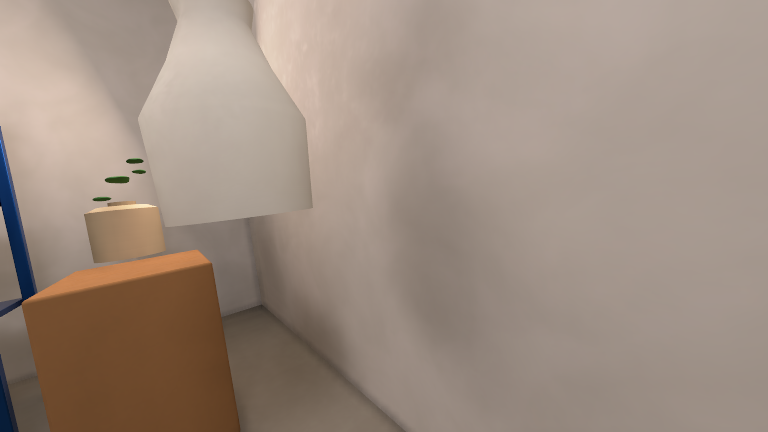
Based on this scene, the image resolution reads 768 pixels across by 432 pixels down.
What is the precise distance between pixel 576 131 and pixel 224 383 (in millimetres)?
1176

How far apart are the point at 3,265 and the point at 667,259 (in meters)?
2.591

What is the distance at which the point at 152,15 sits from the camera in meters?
1.842

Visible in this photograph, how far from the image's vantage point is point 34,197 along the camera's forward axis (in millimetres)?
1530

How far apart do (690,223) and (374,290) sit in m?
0.740

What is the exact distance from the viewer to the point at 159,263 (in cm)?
101.2

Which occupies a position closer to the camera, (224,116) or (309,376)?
(224,116)

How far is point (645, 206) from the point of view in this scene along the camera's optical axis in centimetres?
37.2

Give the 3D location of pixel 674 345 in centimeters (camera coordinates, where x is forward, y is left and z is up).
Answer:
(36.9, -38.0, -16.9)

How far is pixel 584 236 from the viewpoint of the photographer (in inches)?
17.00

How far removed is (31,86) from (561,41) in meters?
2.476

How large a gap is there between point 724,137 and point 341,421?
1.147m

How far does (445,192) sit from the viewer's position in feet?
2.070

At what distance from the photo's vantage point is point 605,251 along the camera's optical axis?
0.414 metres

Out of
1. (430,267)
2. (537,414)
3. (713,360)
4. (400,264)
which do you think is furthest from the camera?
(400,264)

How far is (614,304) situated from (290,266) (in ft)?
4.682

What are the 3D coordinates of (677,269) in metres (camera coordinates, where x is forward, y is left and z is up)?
(0.357, -0.371, -0.068)

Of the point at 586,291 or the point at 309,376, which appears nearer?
the point at 586,291

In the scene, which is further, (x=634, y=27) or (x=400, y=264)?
(x=400, y=264)

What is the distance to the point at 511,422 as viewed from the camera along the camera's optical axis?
582 mm

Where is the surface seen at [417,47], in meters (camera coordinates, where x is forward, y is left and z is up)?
(0.634, -0.075, 0.378)

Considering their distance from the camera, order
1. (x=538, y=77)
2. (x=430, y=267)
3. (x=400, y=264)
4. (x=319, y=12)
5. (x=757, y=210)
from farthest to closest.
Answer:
1. (x=319, y=12)
2. (x=400, y=264)
3. (x=430, y=267)
4. (x=538, y=77)
5. (x=757, y=210)

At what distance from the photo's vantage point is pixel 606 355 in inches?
16.99
